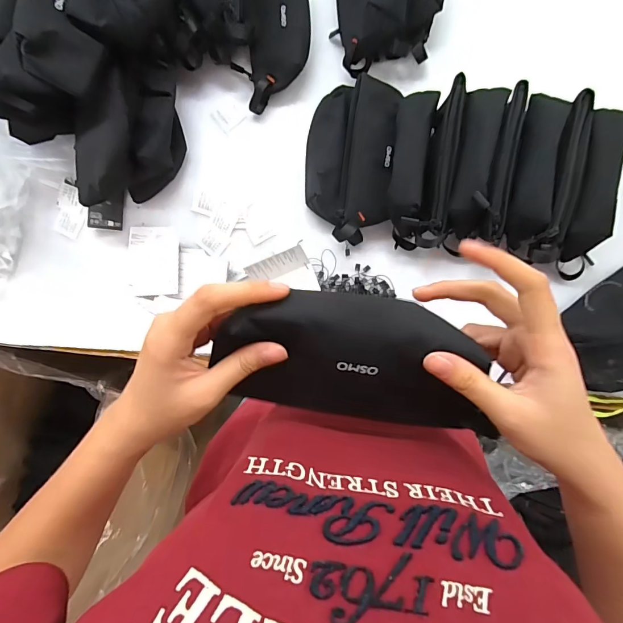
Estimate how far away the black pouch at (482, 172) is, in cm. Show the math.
Edges: (498, 88), (474, 237)
Real span: about 20.2 cm
Apparent span = sqrt((498 - 474)^2 + (237 - 88)^2) = 151 px
Focal length: about 380 px
Depth = focal length * real span / apparent span = 380 * 20.2 / 151 = 50.8 cm
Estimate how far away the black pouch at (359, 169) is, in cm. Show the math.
Edges: (363, 72), (344, 241)
Real span: about 24.0 cm
Apparent span = sqrt((363 - 344)^2 + (241 - 72)^2) = 170 px
Depth = focal length * real span / apparent span = 380 * 24.0 / 170 = 53.6 cm
